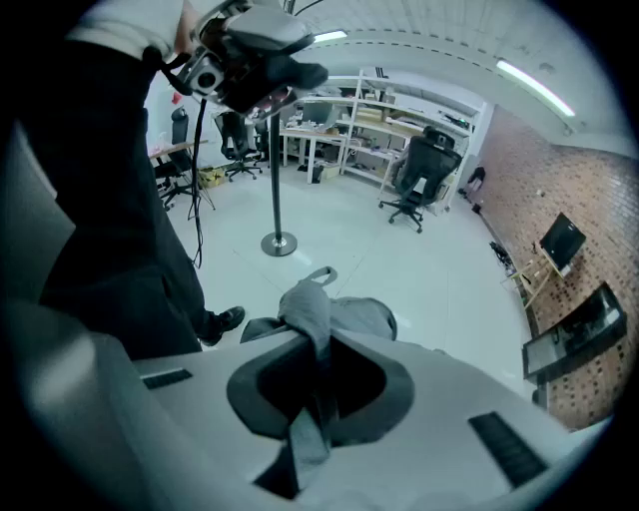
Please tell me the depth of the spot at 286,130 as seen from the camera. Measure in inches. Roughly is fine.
77 inches
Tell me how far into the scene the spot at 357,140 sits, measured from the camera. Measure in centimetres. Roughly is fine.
227 centimetres
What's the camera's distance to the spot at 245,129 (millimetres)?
1651 millimetres
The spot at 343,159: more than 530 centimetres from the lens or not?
no
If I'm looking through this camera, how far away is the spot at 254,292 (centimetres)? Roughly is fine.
89 centimetres
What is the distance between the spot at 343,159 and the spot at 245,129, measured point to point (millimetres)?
1797 millimetres
